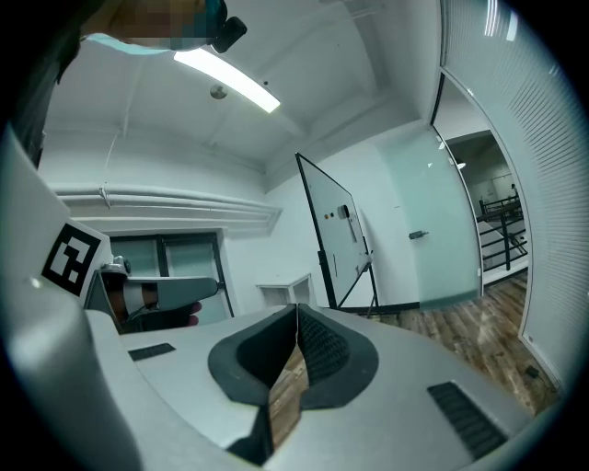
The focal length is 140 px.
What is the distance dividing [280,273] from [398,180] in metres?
2.61

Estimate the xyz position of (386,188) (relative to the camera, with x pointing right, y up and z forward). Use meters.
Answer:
(1.205, 0.616, 1.599)

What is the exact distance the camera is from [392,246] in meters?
1.60

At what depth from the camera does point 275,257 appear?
9.533ft

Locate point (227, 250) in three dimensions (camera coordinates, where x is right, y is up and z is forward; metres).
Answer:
(-1.093, -0.257, 2.103)

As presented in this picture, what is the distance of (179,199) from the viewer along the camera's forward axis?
1355mm

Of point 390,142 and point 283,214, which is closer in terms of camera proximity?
point 390,142

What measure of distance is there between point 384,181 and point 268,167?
245.4 cm

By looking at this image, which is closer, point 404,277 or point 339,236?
point 339,236

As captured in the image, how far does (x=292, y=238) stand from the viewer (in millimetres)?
2620

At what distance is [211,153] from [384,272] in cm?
342.4

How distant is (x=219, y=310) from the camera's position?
6.649ft

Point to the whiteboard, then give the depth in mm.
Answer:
[337,244], 852 mm

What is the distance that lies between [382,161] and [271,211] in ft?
6.77

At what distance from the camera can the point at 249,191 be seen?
270.8 cm

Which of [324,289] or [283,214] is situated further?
[283,214]

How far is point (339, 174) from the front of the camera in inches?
78.75

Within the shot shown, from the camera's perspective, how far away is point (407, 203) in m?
1.46
